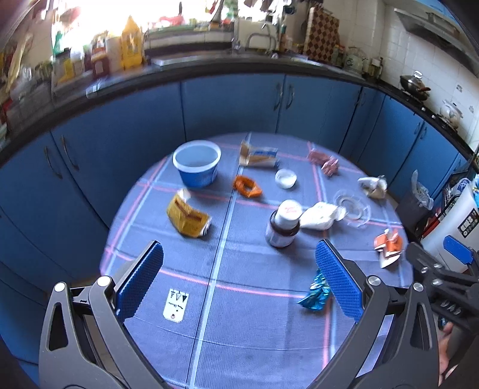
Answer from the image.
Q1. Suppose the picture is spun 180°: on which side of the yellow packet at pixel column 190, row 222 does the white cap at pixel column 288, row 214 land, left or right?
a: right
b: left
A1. b

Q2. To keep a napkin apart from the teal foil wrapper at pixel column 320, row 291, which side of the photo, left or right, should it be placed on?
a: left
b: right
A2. a

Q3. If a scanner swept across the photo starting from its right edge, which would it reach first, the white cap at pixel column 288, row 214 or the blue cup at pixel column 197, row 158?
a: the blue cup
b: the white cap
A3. b

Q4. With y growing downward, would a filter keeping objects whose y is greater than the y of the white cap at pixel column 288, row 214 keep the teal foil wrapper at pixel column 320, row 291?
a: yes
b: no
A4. a

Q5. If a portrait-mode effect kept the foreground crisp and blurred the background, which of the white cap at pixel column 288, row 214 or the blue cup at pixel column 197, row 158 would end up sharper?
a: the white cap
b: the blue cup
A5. a

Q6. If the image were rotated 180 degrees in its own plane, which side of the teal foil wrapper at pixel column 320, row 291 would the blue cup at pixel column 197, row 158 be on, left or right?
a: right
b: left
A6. a

